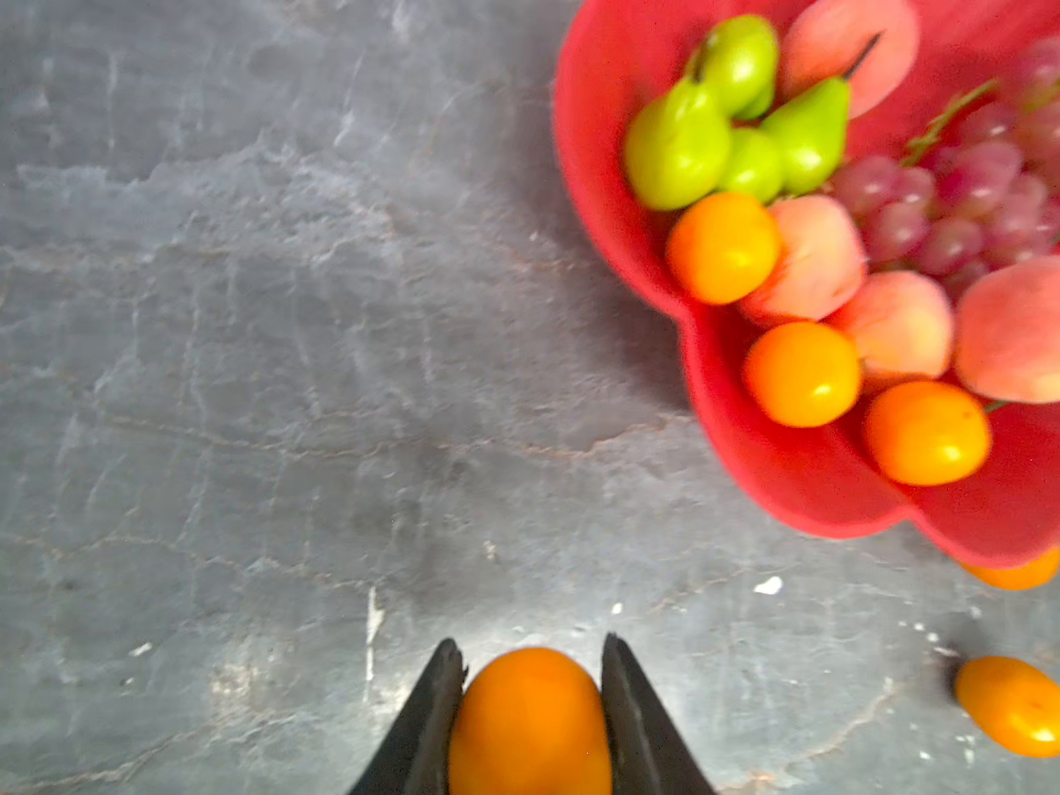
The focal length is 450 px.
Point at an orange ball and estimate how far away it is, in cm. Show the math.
Pixel: (725, 238)
Edge pixels: (692, 205), (754, 288)
Size in the image = √((754 - 692)² + (288 - 205)²) = 104 px
Real size ≈ 3.1 cm
Distance from the camera = focal length · real size / size in the image = 450 · 3.1 / 104 = 13.4 cm
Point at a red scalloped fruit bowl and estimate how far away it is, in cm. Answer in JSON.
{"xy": [1004, 515], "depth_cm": 14.6}
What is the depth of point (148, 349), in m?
0.126
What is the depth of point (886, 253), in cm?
15.6
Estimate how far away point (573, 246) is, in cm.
16.1
